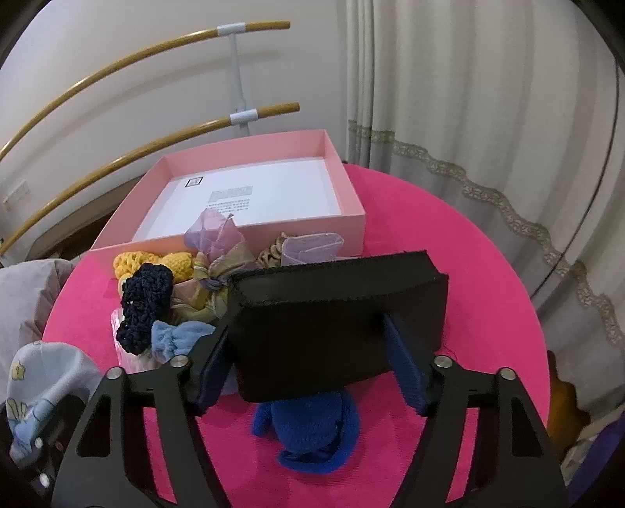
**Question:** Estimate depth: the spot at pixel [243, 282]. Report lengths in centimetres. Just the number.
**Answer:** 9

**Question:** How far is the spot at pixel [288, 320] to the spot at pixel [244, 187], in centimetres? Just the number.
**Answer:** 27

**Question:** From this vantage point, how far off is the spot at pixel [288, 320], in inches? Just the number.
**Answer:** 4

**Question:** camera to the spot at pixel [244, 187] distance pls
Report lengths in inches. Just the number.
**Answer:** 12

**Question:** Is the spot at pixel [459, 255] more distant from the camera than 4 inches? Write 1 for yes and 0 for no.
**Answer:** 1

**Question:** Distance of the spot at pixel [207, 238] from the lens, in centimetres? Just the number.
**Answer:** 16

